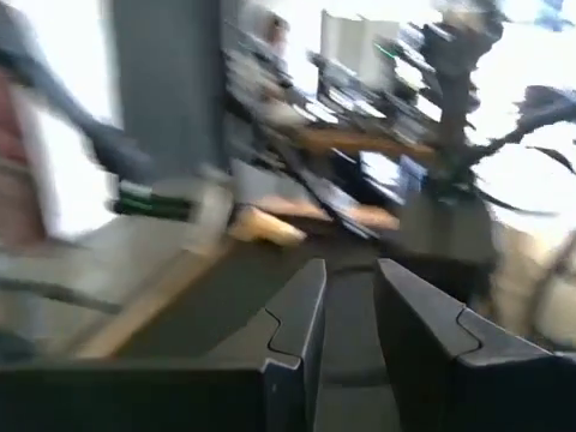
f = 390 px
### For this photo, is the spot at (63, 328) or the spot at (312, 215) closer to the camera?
The spot at (63, 328)

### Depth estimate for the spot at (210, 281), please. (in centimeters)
57.9 centimeters

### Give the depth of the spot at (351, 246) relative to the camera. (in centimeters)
68.9 centimeters

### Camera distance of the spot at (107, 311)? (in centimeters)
51.3 centimeters

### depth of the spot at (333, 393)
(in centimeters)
37.3 centimeters

